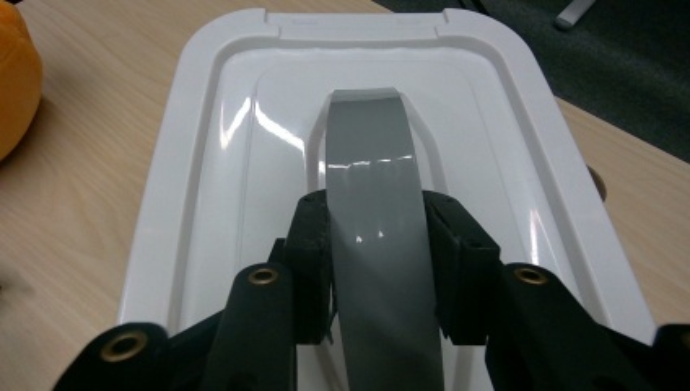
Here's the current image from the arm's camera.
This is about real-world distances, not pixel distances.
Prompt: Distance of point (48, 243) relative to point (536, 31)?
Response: 63.4in

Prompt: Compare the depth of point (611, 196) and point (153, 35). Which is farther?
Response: point (153, 35)

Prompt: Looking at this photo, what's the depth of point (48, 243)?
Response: 9.8in

